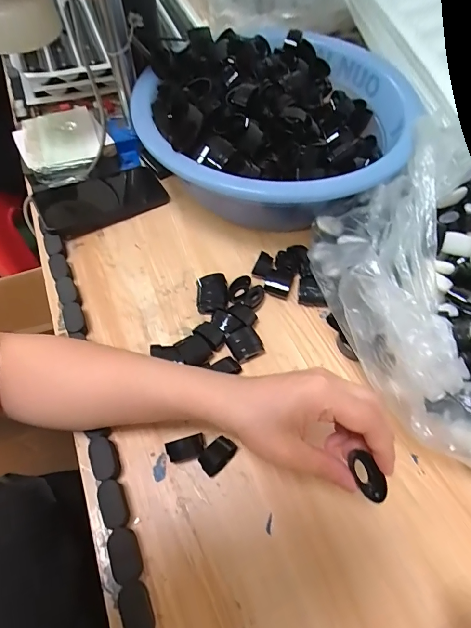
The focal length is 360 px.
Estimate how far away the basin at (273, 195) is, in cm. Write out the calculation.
Endpoints: (153, 157), (420, 99)
Physical span ~ 35.7 cm
Span in the image = sqrt((420 - 153)**2 + (157 - 99)**2) = 273 px
Distance = focal length * physical span / span in the image = 360 * 35.7 / 273 = 47.1 cm
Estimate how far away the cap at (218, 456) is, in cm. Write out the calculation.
Endpoints: (202, 469), (231, 441)
Physical span ~ 3.6 cm
Span in the image = sqrt((231 - 202)**2 + (469 - 441)**2) = 40 px
Distance = focal length * physical span / span in the image = 360 * 3.6 / 40 = 32.4 cm
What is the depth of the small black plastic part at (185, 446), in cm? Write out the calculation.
Endpoints: (166, 453), (205, 442)
Physical span ~ 3.6 cm
Span in the image = sqrt((205 - 166)**2 + (453 - 442)**2) = 41 px
Distance = focal length * physical span / span in the image = 360 * 3.6 / 41 = 31.6 cm
